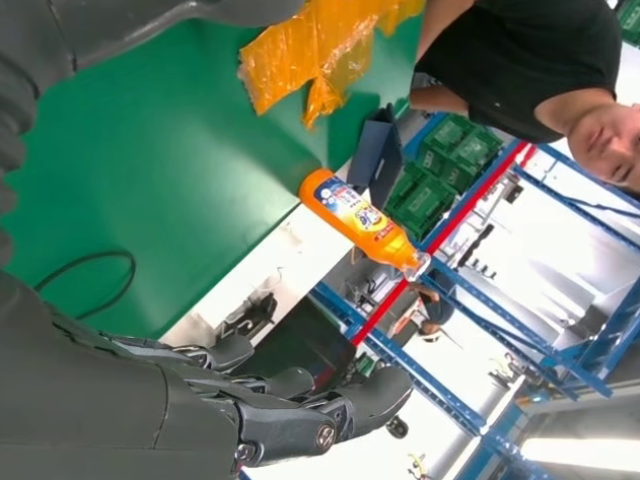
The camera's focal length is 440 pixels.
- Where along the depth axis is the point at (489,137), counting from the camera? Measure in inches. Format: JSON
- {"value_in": 103.6}
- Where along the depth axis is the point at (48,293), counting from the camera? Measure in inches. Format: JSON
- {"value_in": 18.7}
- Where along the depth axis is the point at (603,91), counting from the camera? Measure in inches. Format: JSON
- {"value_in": 34.0}
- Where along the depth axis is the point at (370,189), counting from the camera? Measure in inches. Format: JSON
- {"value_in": 40.3}
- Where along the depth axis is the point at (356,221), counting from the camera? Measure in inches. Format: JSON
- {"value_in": 30.6}
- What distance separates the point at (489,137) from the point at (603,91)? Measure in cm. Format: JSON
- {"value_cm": 185.6}
